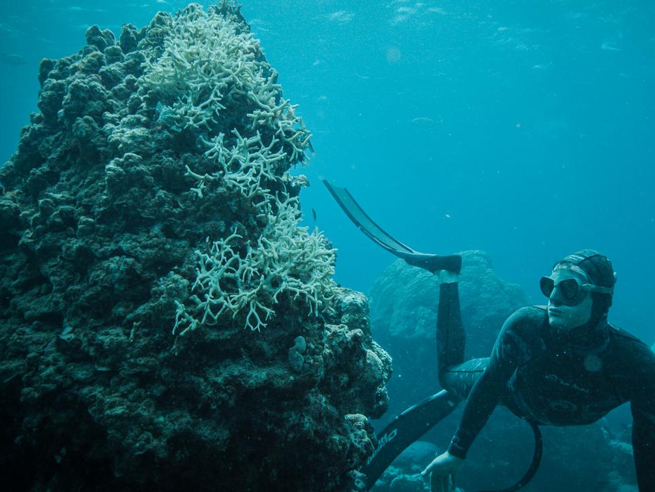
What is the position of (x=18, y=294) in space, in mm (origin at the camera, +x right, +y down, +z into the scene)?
(-2883, 456, 3573)

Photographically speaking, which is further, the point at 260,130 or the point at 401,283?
the point at 401,283

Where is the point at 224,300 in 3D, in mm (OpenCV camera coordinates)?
(-752, 407, 2626)

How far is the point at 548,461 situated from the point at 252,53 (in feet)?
41.2

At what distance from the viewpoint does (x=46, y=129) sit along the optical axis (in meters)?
4.86

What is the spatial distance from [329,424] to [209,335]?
121 cm

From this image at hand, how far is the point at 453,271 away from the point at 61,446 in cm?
558

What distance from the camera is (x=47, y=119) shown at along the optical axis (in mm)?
4898

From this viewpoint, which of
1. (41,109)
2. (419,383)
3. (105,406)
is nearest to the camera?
(105,406)

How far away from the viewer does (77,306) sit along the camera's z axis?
117 inches

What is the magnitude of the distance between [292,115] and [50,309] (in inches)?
117

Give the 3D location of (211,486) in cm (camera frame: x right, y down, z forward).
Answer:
(-78, 165, 242)

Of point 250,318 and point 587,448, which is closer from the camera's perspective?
point 250,318

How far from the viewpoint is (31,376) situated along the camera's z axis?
2.72 m

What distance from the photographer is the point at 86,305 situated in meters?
2.96

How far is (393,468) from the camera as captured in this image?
10094 mm

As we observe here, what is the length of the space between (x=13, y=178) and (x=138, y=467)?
4.46 m

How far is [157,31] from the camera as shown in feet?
17.3

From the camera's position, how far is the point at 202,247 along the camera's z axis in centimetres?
306

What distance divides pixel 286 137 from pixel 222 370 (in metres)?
2.63

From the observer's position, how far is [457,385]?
18.2ft

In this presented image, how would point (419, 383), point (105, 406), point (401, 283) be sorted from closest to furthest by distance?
point (105, 406) → point (419, 383) → point (401, 283)

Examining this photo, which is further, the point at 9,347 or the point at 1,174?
the point at 1,174
